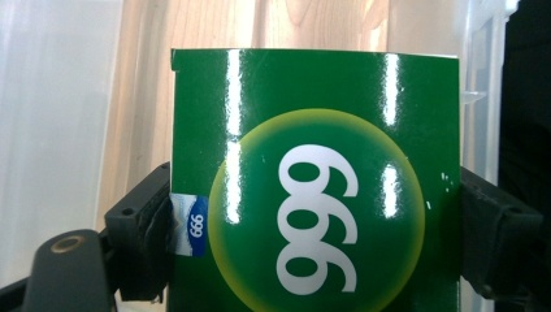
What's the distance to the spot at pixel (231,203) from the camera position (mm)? 72 millimetres
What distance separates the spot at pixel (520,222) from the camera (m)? 0.061 metres
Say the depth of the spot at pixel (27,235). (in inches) 8.1 inches
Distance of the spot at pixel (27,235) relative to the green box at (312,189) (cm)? 24.0 centimetres
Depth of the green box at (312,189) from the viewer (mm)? 71 millimetres
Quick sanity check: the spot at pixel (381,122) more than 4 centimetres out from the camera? Yep
